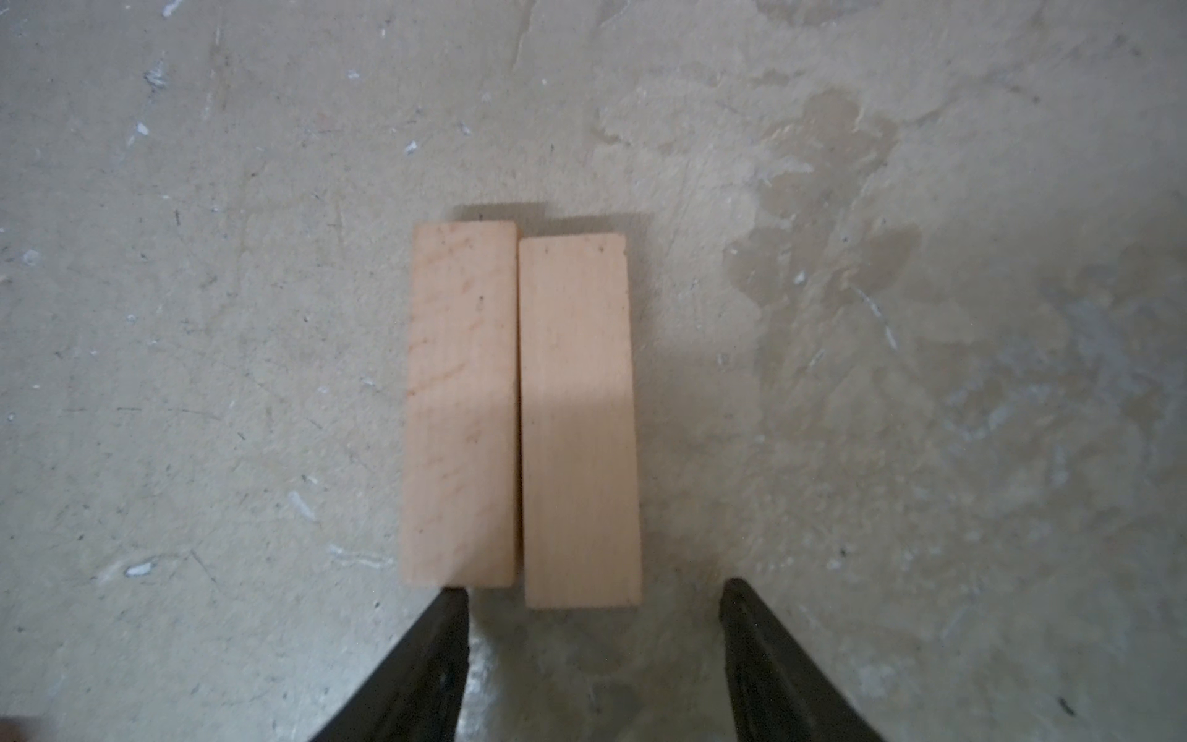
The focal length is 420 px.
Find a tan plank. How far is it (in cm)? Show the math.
Position in the image: (583, 550)
Endpoints: (522, 422), (634, 419)
Span in the image = √((634 - 522)² + (422 - 419)²) = 112 px
Real span ≈ 2.5 cm
Distance from the camera = focal length × real span / span in the image = 420 × 2.5 / 112 = 9.4 cm
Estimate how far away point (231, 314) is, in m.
0.111
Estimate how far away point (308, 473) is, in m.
0.106
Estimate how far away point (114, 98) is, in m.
0.119
